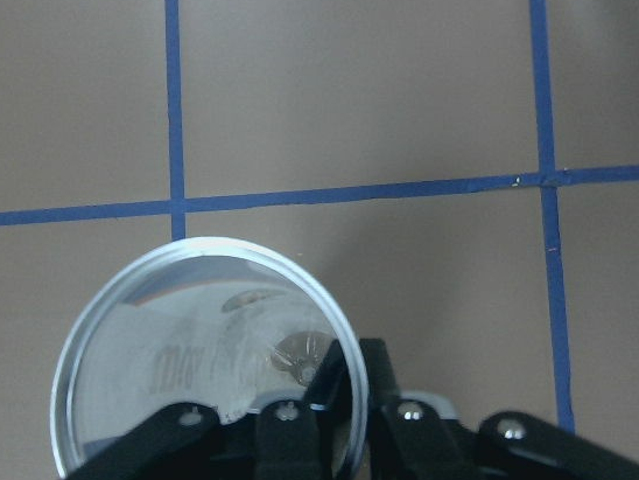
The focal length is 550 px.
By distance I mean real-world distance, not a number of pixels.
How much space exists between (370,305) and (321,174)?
9.1cm

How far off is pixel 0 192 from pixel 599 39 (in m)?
0.413

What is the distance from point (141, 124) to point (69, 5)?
103 mm

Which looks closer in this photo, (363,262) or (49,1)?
(363,262)

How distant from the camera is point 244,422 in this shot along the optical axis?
0.115 m

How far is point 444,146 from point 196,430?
0.283m

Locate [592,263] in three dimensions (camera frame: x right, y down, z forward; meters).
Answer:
(0.169, 0.014, 0.339)

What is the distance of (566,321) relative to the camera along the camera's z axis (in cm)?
33.9

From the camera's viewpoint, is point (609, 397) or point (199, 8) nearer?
point (609, 397)

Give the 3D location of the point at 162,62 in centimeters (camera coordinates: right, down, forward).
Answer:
(-10.8, -12.2, 37.3)

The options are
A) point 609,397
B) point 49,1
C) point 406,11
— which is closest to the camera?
point 609,397

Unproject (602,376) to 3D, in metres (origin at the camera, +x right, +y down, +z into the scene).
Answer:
(0.173, 0.084, 0.335)

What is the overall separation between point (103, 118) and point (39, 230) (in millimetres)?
89

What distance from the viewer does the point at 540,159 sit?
1.134ft

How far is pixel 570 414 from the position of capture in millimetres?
336

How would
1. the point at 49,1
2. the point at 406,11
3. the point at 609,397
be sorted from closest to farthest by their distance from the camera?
1. the point at 609,397
2. the point at 406,11
3. the point at 49,1

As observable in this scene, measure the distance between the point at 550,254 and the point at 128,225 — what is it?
0.276m

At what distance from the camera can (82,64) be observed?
0.379 m

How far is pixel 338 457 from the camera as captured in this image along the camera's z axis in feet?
0.444

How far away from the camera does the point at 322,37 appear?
1.191ft

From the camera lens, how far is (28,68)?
383mm

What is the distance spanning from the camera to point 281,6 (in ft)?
1.204

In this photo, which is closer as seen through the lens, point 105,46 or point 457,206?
point 457,206
